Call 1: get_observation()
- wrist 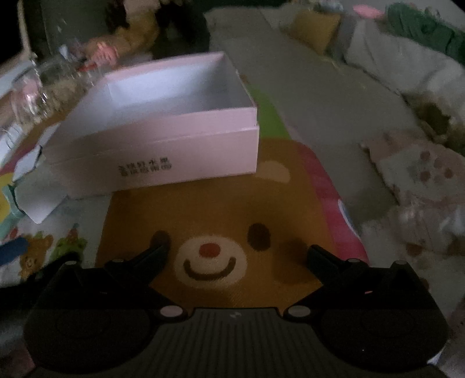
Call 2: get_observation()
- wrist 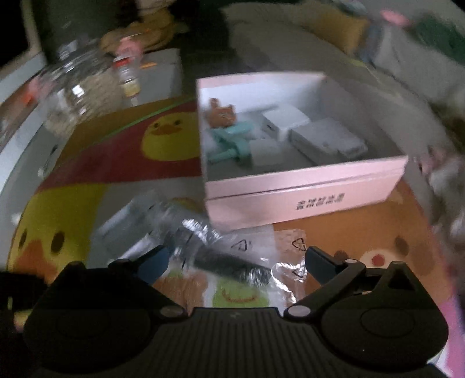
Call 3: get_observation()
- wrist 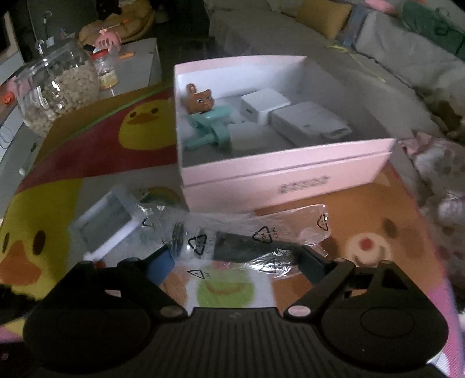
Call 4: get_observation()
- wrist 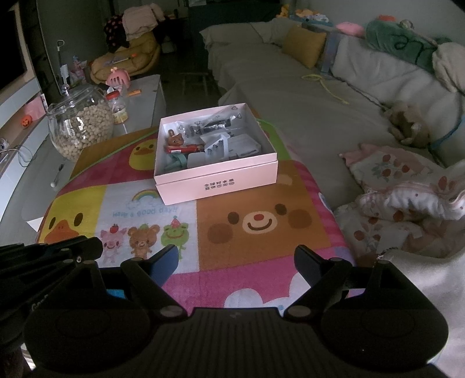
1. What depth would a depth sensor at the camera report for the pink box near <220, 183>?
34.9 centimeters.
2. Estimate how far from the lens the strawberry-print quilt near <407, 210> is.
30.3 centimeters.
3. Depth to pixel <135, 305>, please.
5.5 centimeters.
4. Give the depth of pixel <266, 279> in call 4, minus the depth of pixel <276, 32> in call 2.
-87.5 centimeters.
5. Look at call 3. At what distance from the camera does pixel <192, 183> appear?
14.6 centimeters.
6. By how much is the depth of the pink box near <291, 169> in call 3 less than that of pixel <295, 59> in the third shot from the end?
60.4 centimeters.
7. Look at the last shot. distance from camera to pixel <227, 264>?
28.6 centimeters.
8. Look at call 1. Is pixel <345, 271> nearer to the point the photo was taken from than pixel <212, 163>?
Yes.
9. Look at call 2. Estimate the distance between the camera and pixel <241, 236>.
19.5 centimeters.
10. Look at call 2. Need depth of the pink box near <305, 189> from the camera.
16.6 centimeters.
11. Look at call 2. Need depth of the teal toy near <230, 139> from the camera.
24.1 centimeters.
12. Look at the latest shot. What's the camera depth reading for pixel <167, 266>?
11.1 centimeters.
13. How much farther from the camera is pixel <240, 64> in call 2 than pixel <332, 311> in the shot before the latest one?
129.5 centimeters.
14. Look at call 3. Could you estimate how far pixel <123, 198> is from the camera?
18.5 centimeters.
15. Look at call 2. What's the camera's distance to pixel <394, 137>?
40.2 centimeters.
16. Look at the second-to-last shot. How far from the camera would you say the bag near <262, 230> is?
12.1 centimeters.
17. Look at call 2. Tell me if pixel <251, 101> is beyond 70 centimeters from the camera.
No.
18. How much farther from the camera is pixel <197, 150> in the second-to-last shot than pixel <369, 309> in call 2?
17.6 centimeters.
